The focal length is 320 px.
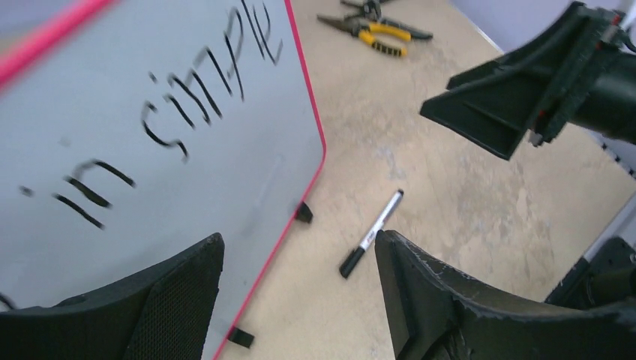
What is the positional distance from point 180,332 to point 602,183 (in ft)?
2.130

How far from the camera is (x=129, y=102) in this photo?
0.163m

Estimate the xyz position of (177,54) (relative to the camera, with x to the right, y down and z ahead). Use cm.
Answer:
(-8.2, -7.2, 18.0)

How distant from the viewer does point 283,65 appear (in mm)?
273

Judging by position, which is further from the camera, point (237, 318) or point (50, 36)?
point (237, 318)

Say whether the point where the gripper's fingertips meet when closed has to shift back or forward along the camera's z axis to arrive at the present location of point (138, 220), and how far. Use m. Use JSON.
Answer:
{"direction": "forward", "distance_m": 0.039}

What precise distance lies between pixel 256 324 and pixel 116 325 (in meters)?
0.308

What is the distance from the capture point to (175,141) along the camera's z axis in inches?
7.71

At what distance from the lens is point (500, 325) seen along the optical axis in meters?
0.057

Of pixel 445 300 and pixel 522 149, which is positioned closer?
pixel 445 300

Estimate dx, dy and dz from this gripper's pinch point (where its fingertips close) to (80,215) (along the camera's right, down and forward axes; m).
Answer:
(-0.111, -0.008, 0.008)

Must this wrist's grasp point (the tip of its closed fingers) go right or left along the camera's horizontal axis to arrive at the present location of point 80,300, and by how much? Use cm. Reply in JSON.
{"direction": "left", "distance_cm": 4.9}

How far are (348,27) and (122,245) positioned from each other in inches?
19.42

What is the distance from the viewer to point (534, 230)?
1.498 feet

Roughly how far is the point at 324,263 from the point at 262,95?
0.215 meters

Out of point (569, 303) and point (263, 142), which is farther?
point (569, 303)

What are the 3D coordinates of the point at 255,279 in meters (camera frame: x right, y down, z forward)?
(-0.071, 0.101, 0.338)

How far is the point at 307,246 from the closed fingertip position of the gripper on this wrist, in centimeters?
24.9

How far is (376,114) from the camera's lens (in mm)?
491

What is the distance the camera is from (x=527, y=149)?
51.5 cm

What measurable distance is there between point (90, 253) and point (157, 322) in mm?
114

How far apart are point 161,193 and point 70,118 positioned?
0.067 m

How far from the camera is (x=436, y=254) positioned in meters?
0.416

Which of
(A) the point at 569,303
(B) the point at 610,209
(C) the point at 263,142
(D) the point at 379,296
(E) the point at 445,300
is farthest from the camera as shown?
(B) the point at 610,209

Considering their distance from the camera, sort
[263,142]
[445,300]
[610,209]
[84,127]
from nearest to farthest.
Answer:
[445,300] < [84,127] < [263,142] < [610,209]

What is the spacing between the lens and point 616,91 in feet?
0.705

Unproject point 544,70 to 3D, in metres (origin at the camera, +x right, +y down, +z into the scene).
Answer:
(0.144, -0.073, 0.207)
